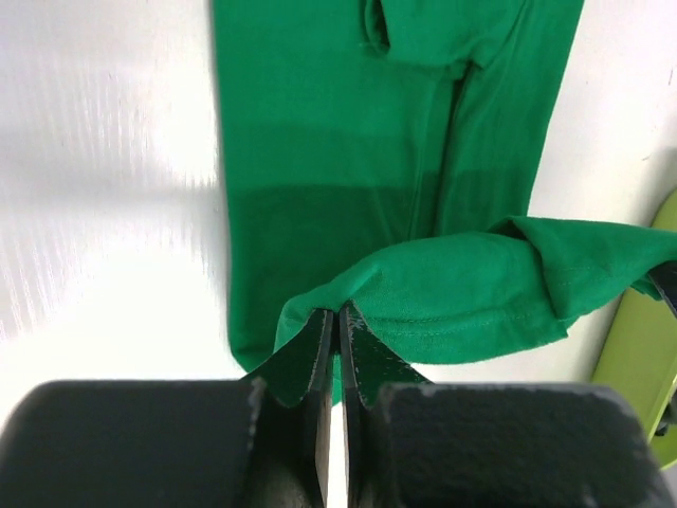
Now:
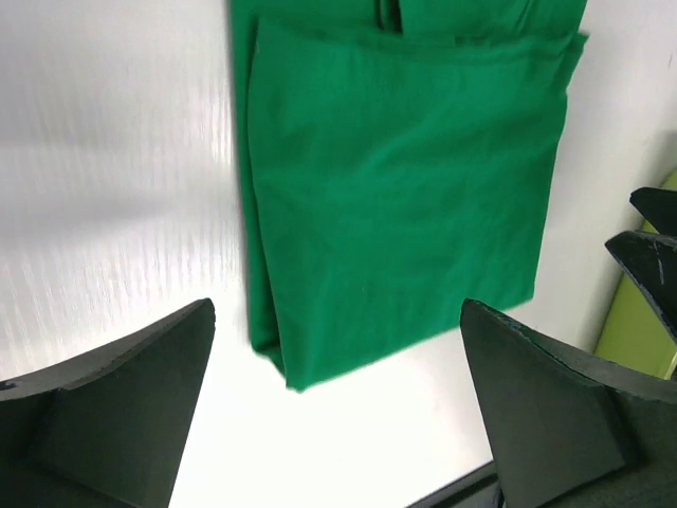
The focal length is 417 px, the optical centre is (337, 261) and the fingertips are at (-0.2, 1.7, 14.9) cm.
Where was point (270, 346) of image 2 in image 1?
[251, 351]
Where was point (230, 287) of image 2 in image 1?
[211, 291]
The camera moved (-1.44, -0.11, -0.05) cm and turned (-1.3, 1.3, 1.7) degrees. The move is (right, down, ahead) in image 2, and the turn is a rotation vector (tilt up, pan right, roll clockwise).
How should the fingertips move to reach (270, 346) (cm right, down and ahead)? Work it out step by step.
In image 1: (251, 351)
Lens distortion: small
With the camera's turn undone = (251, 351) rotated by (1.3, -1.3, -1.7) degrees = (244, 344)
Disparity in x = 244 - 270 = -26 px
Pixels from centre = 244 - 337 = -93 px
Depth = (focal length * move right - pixels from centre * move ahead) / disparity = (417 * (-1.44) - (-93) * (-0.05)) / (-26) = (-600.48 - 4.65) / (-26) = -605.13 / (-26) = 23.3 cm
Right of the camera = (x - centre x) * depth / focal length = (270 - 337) * 23.3 / 417 = -3.7 cm
Down from the camera = (y - centre y) * depth / focal length = (346 - 261) * 23.3 / 417 = 4.7 cm
From the fingertips = (right, down, depth) - fingertips = (-3.7, 4.7, 23.3) - (-0.2, 1.7, 14.9) = (-3.5, 3.0, 8.4) cm
Between the fingers? no
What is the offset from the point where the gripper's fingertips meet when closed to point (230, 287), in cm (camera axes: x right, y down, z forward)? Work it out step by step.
In image 1: (211, 291)
Lens distortion: small
With the camera's turn undone = (211, 291) rotated by (1.3, -1.3, -1.7) degrees = (202, 286)
Disparity in x = 202 - 230 = -28 px
Pixels from centre = 202 - 337 = -135 px
Depth = (focal length * move right - pixels from centre * move ahead) / disparity = (417 * (-1.44) - (-135) * (-0.05)) / (-28) = (-600.48 - 6.75) / (-28) = -607.23 / (-28) = 21.7 cm
Right of the camera = (x - centre x) * depth / focal length = (230 - 337) * 21.7 / 417 = -5.6 cm
Down from the camera = (y - centre y) * depth / focal length = (287 - 261) * 21.7 / 417 = 1.4 cm
From the fingertips = (right, down, depth) - fingertips = (-5.6, 1.4, 21.7) - (-0.2, 1.7, 14.9) = (-5.4, -0.3, 6.8) cm
Between the fingers? no
